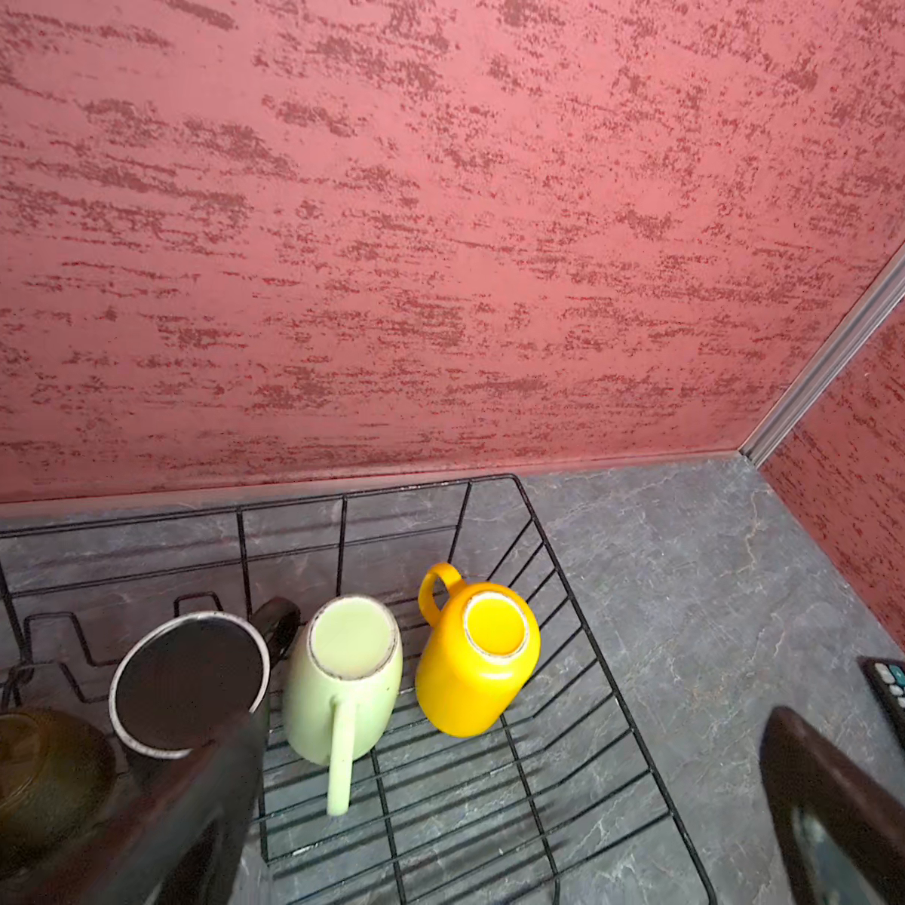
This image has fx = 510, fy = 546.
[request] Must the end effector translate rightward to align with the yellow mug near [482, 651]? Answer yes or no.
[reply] no
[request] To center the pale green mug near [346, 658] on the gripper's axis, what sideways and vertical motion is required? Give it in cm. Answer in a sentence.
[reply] The in-plane displacement from the gripper axis to the pale green mug near [346, 658] amounts to 10.3 centimeters left and 16.8 centimeters down.
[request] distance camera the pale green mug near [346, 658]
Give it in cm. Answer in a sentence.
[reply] The estimated depth of the pale green mug near [346, 658] from the camera is 32.1 centimeters.
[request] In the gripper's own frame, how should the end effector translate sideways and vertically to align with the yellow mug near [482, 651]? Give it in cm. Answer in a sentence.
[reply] The alignment correction needed for the yellow mug near [482, 651] in the gripper frame is 1.9 centimeters left and 19.5 centimeters down.
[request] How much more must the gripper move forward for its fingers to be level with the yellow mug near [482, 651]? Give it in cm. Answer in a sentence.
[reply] For the fingertips to be even with the yellow mug near [482, 651], the arm must advance 19.9 centimeters.
